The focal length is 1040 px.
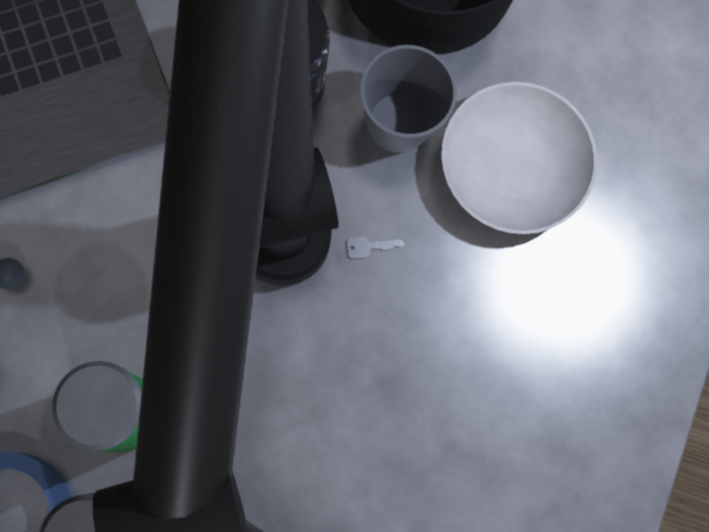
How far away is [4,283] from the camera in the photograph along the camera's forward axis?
87.7 centimetres

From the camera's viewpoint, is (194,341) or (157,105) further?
(157,105)

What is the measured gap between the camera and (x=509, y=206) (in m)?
0.939

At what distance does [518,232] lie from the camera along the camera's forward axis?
2.946ft

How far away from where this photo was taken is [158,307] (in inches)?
19.31

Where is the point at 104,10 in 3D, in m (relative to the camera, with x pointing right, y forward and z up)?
(-0.226, 0.938, 0.230)

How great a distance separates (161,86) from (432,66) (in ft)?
0.794

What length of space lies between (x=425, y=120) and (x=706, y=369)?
13.24 inches

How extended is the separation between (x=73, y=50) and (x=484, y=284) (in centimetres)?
42.2

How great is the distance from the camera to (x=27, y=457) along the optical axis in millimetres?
851

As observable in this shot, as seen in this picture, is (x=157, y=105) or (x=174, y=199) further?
(x=157, y=105)

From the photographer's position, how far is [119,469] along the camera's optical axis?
878mm

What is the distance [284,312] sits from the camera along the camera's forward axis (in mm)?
912

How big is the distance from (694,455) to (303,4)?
1.352 meters

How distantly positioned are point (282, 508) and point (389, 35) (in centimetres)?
42.9

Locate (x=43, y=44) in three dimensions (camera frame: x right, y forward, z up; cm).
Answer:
(-27.7, 92.8, 19.7)

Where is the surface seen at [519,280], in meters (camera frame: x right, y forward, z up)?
(0.148, 0.931, -0.013)

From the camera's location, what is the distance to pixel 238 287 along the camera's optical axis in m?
0.488

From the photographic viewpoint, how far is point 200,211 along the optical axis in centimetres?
47.1

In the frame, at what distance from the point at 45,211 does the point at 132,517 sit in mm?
468
